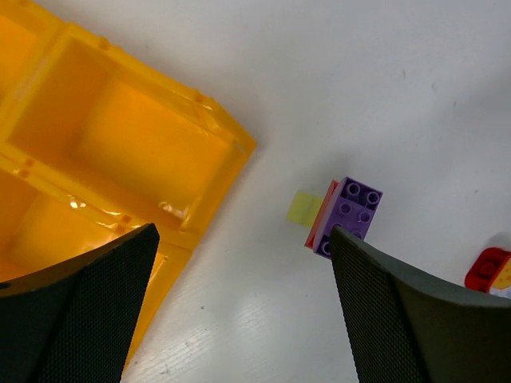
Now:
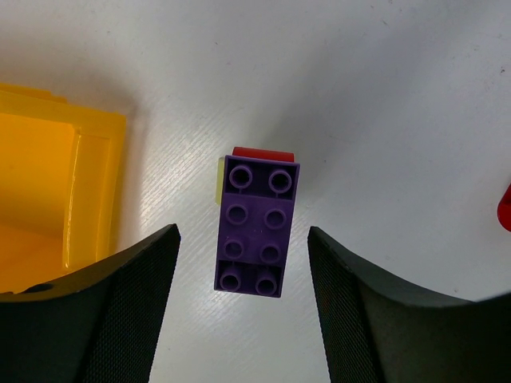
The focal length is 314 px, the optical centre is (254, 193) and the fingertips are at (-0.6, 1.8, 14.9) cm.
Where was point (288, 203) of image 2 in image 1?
[372, 212]
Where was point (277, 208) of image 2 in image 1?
[367, 212]
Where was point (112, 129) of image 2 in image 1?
[247, 149]
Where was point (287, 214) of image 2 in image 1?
[371, 217]
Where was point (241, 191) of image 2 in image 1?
[349, 198]
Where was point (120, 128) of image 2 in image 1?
[252, 149]
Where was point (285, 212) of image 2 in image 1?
[370, 215]
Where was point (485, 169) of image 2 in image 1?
[462, 248]
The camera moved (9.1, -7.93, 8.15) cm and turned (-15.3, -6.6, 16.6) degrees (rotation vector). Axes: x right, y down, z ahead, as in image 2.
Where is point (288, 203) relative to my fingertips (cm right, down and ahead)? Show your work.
Match in image 1: (372, 212)
Lens distortion: small
Corrected for the turn = (372, 212) rotated by (15.3, 6.6, -16.6) degrees = (408, 83)
Parallax in x = 408 - 288 = 120 px
Pixels from centre = 408 - 254 = 154 px
Depth = (focal length * move right - pixels from centre * move ahead) / parallax = (314 * 9.1 - 154 * 8.15) / 120 = (2857.4 - 1255.1) / 120 = 1602.3 / 120 = 13.4 cm
Right of the camera = (x - centre x) * depth / focal length = (288 - 254) * 13.4 / 314 = 1.5 cm
Down from the camera = (y - centre y) * depth / focal length = (203 - 193) * 13.4 / 314 = 0.4 cm
Offset = (right, down, depth) - fingertips = (1.5, 0.4, 13.4) - (-0.6, 1.8, 14.9) = (2.1, -1.4, -1.5) cm
Would closing now pinch that exact spot? no
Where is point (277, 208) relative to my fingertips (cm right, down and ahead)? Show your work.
Match in image 1: (367, 212)
Lens distortion: small
Corrected for the turn = (367, 212) rotated by (15.3, 6.6, -16.6) degrees = (402, 85)
Parallax in x = 402 - 277 = 125 px
Pixels from centre = 402 - 254 = 148 px
Depth = (focal length * move right - pixels from centre * move ahead) / parallax = (314 * 9.1 - 148 * 8.15) / 125 = (2857.4 - 1206.2) / 125 = 1651.2 / 125 = 13.2 cm
Right of the camera = (x - centre x) * depth / focal length = (277 - 254) * 13.2 / 314 = 1.0 cm
Down from the camera = (y - centre y) * depth / focal length = (208 - 193) * 13.2 / 314 = 0.6 cm
Offset = (right, down, depth) - fingertips = (1.0, 0.6, 13.2) - (-0.6, 1.8, 14.9) = (1.6, -1.2, -1.7) cm
Would closing now pinch that exact spot? no
